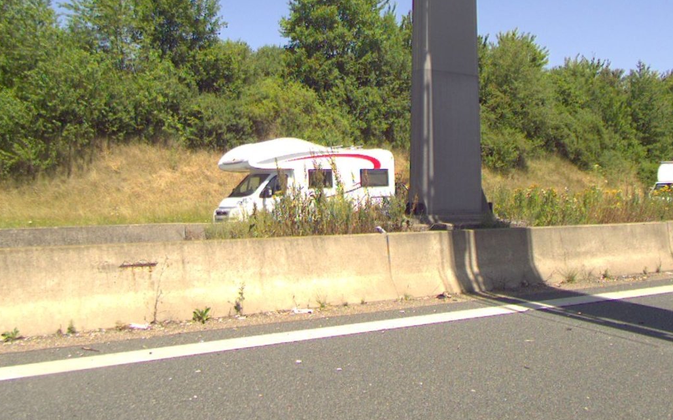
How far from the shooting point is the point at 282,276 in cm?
705

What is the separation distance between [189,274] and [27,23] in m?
28.3

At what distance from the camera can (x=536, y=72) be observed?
179ft

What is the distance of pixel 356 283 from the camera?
7.52m

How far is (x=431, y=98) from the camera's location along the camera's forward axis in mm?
9321

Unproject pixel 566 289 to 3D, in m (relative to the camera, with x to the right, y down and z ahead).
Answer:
(2.93, 0.97, 8.64)

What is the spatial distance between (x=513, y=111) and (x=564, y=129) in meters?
7.42

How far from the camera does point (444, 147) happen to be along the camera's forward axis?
9.53 m

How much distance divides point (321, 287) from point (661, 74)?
72902 millimetres

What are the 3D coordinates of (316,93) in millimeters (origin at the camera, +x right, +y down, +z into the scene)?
(-1405, -7447, 42361)

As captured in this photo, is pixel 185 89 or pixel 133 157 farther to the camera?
pixel 185 89

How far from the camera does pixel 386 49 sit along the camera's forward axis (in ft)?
151

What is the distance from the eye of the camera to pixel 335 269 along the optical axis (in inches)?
296

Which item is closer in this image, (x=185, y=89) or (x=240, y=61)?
(x=185, y=89)

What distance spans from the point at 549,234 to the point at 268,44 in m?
37.5

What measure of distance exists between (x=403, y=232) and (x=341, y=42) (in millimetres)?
37537

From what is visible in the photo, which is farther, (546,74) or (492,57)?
(546,74)

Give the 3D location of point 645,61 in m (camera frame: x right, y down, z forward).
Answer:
(27.26, -12.70, 59.20)

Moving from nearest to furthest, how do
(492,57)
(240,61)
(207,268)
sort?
1. (207,268)
2. (240,61)
3. (492,57)

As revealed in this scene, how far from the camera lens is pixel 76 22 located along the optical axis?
33579 mm

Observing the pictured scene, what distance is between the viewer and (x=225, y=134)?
3641 centimetres

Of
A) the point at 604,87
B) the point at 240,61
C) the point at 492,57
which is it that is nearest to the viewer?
the point at 240,61

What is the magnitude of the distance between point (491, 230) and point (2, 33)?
28.2m
